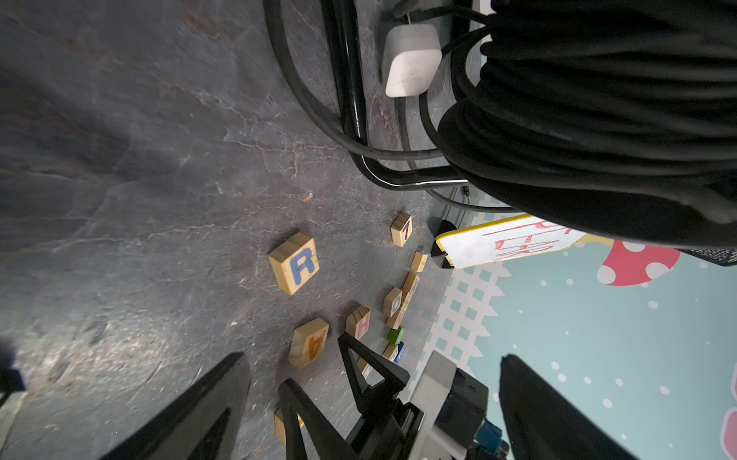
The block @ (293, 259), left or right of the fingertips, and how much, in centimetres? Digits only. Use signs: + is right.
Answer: -5.2
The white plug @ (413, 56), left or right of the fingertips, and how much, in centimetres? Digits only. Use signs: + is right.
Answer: +2.8
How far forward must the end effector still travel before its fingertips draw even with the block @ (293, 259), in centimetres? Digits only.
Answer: 7.9
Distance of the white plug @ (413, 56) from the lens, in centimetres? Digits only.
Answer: 17.5
